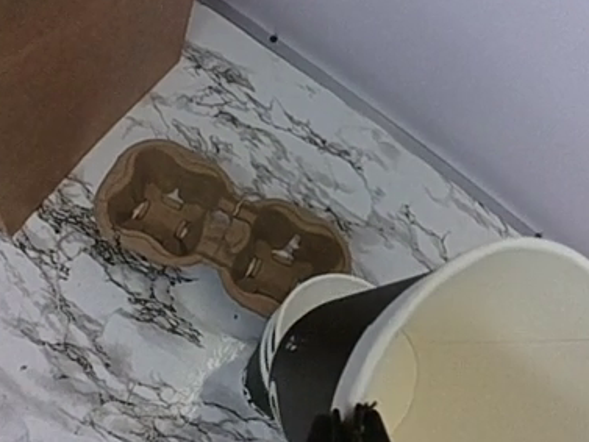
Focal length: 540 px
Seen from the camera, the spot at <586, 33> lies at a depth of 43 cm.
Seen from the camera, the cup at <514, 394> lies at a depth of 15 cm.
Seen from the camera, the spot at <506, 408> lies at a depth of 15 cm.
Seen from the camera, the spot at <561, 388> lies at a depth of 14 cm.
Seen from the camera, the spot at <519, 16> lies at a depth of 46 cm.
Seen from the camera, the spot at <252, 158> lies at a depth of 53 cm.
